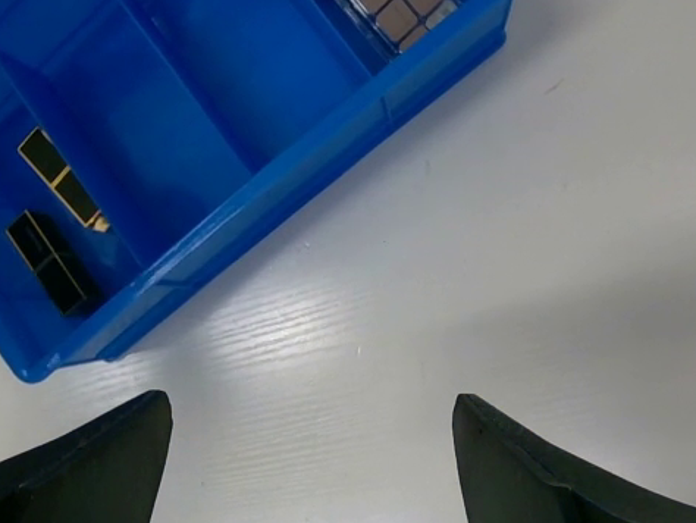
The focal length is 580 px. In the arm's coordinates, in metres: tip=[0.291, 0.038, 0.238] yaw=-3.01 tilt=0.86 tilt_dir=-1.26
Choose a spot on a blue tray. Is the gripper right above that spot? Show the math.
Blue tray: pixel (203, 106)
Going straight down, the gripper lands at: (395, 352)
Offset right in the image ≈ -0.118 m
Offset up in the image ≈ 0.154 m
Image right, in the arm's axes = (cos(yaw), sin(yaw)) = (cos(-3.01), sin(-3.01)) = (-0.991, -0.131)
Image up, in the arm's axes = (-sin(yaw), cos(yaw)) = (0.131, -0.991)
Move = offset right × image right + offset up × image up = -0.118 × (-0.991, -0.131) + 0.154 × (0.131, -0.991) = (0.137, -0.137) m
New position = tip + move = (0.291, 0.038) + (0.137, -0.137) = (0.428, -0.099) m
Length of the move = √(0.137² + (-0.137)²) = 0.194 m
Lined up (within 0.02 m)? 0.194 ≥ 0.02, so no
